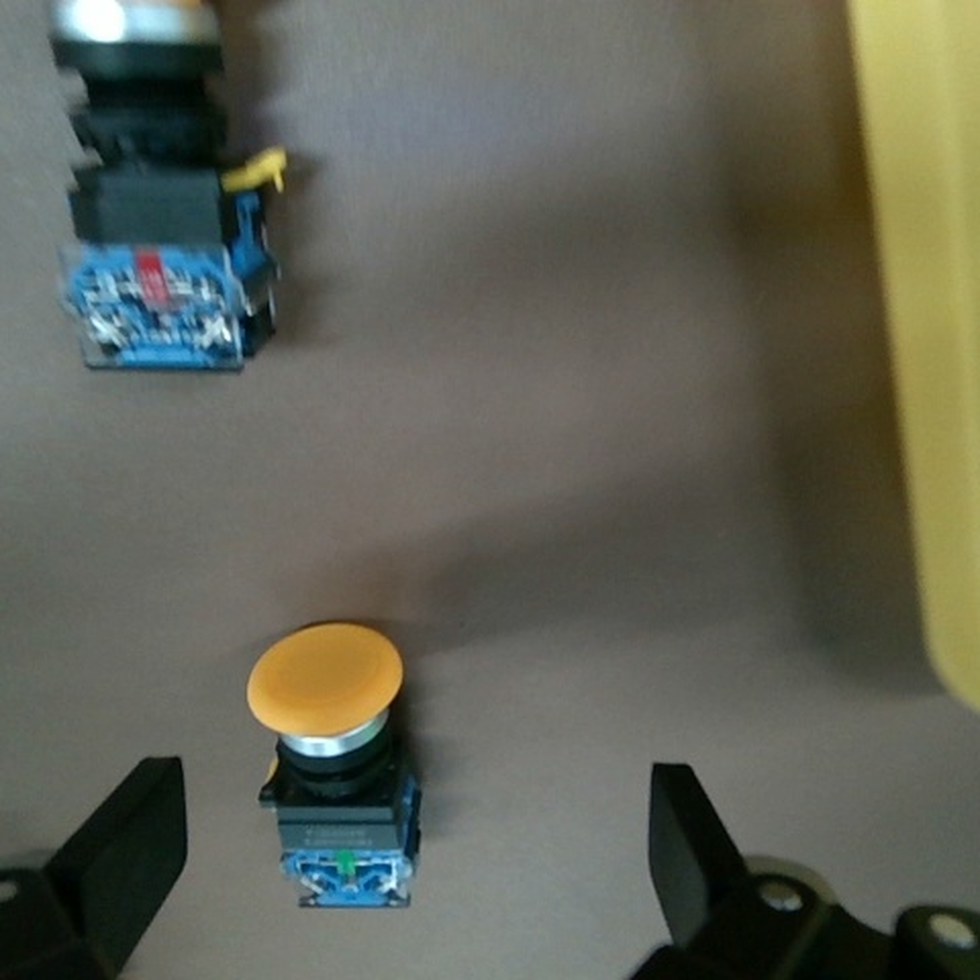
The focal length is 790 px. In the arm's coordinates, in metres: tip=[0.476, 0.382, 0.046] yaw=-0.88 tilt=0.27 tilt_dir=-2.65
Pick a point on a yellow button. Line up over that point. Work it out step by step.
Yellow button: pixel (331, 674)
Where the gripper would land: (448, 634)
Offset right in the picture ≈ -0.028 m
Offset up in the picture ≈ 0.001 m
Picture right, in the arm's axes = (cos(yaw), sin(yaw)) = (cos(-0.88), sin(-0.88)) = (0.637, -0.771)
Picture up, in the arm's axes = (-sin(yaw), cos(yaw)) = (0.771, 0.637)
Move = offset right · picture right + offset up · picture up = -0.028 · (0.637, -0.771) + 0.001 · (0.771, 0.637) = (-0.017, 0.022) m
Target = tip + move = (0.476, 0.382) + (-0.017, 0.022) = (0.459, 0.404) m
Length of the move = √((-0.017)² + 0.022²) = 0.028 m
Lined up to begin with (within 0.02 m)? 0.028 ≥ 0.02, so no
